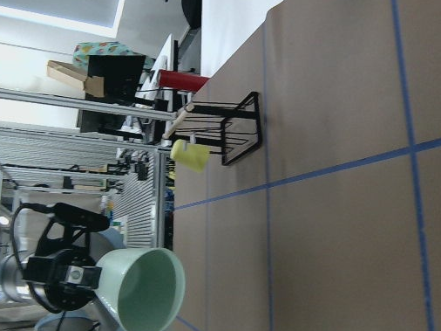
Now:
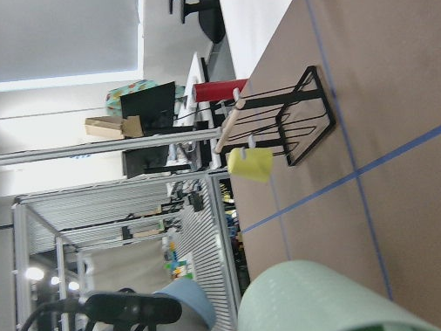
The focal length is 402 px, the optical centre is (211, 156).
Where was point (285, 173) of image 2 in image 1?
[218, 169]
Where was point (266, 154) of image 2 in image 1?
[204, 151]
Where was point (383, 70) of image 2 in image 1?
[301, 114]
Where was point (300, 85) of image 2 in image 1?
[242, 104]
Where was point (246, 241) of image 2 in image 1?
[176, 218]
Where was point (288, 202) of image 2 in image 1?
[216, 194]
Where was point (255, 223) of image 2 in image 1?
[186, 204]
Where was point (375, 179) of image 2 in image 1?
[278, 194]
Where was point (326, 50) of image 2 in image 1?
[269, 82]
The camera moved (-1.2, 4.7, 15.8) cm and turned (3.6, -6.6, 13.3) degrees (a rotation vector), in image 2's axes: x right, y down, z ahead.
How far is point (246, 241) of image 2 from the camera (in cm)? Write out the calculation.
Match in image 1: (176, 218)
Lens distortion: small
Corrected for the turn = (176, 218) rotated by (-3.6, 6.6, -13.3) degrees = (240, 245)
Shift in x = 240 − 246 = -6 px, too small to triangulate
Depth ≈ 144.3 cm
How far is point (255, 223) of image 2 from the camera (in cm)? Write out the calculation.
Match in image 1: (186, 204)
Lens distortion: small
Corrected for the turn = (186, 204) rotated by (-3.6, 6.6, -13.3) degrees = (247, 229)
Shift in x = 247 − 255 = -8 px, too small to triangulate
Depth ≈ 131.3 cm
